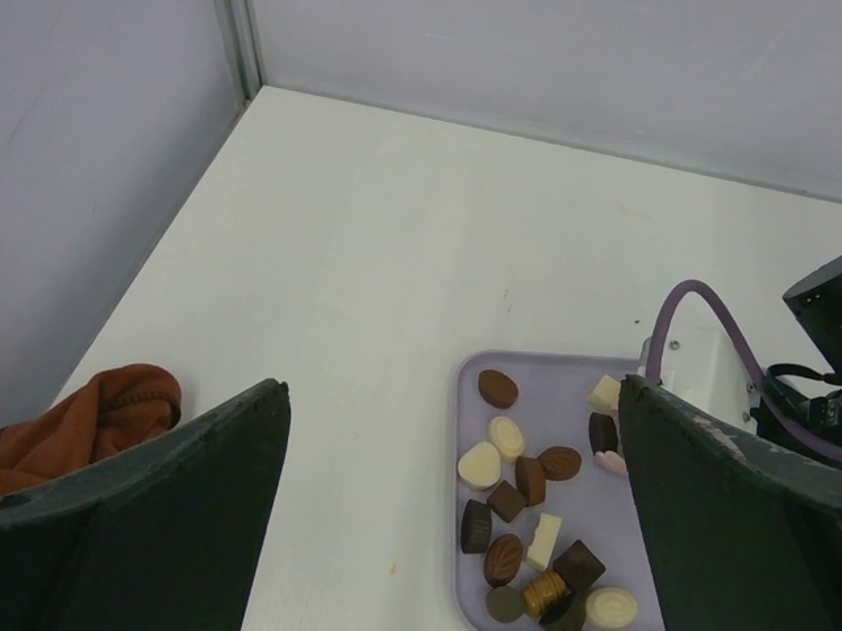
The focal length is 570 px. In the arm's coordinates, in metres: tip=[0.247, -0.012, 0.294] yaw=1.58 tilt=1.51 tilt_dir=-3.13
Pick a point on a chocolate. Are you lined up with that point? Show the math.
Chocolate: at (476, 513)
Going straight down, the gripper lands at: (413, 593)
Error right in the picture ≈ 0.041 m
Error up in the picture ≈ 0.050 m
Picture right, in the arm's axes = (cos(yaw), sin(yaw)) = (cos(1.58), sin(1.58)) = (-0.009, 1.000)
Picture up, in the arm's axes = (-sin(yaw), cos(yaw)) = (-1.000, -0.009)
Move = error right · picture right + error up · picture up = 0.041 · (-0.009, 1.000) + 0.050 · (-1.000, -0.009) = (-0.050, 0.041) m
New position = tip + move = (0.247, -0.012) + (-0.050, 0.041) = (0.197, 0.029) m
Length of the move = √((-0.050)² + 0.041²) = 0.065 m
Lined up (within 0.02 m)? 0.065 ≥ 0.02, so no
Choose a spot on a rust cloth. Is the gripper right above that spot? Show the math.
Rust cloth: at (120, 410)
Going straight down, the gripper lands at: (413, 593)
Error right in the picture ≈ -0.202 m
Error up in the picture ≈ 0.100 m
Picture right, in the arm's axes = (cos(yaw), sin(yaw)) = (cos(1.58), sin(1.58)) = (-0.009, 1.000)
Picture up, in the arm's axes = (-sin(yaw), cos(yaw)) = (-1.000, -0.009)
Move = error right · picture right + error up · picture up = -0.202 · (-0.009, 1.000) + 0.100 · (-1.000, -0.009) = (-0.098, -0.203) m
New position = tip + move = (0.247, -0.012) + (-0.098, -0.203) = (0.149, -0.215) m
Length of the move = √((-0.098)² + (-0.203)²) = 0.225 m
Lined up (within 0.02 m)? 0.225 ≥ 0.02, so no
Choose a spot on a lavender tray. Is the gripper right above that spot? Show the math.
Lavender tray: at (588, 500)
Going straight down, the gripper lands at: (413, 593)
Error right in the picture ≈ 0.130 m
Error up in the picture ≈ 0.068 m
Picture right, in the arm's axes = (cos(yaw), sin(yaw)) = (cos(1.58), sin(1.58)) = (-0.009, 1.000)
Picture up, in the arm's axes = (-sin(yaw), cos(yaw)) = (-1.000, -0.009)
Move = error right · picture right + error up · picture up = 0.130 · (-0.009, 1.000) + 0.068 · (-1.000, -0.009) = (-0.069, 0.129) m
New position = tip + move = (0.247, -0.012) + (-0.069, 0.129) = (0.178, 0.117) m
Length of the move = √((-0.069)² + 0.129²) = 0.146 m
Lined up (within 0.02 m)? 0.146 ≥ 0.02, so no
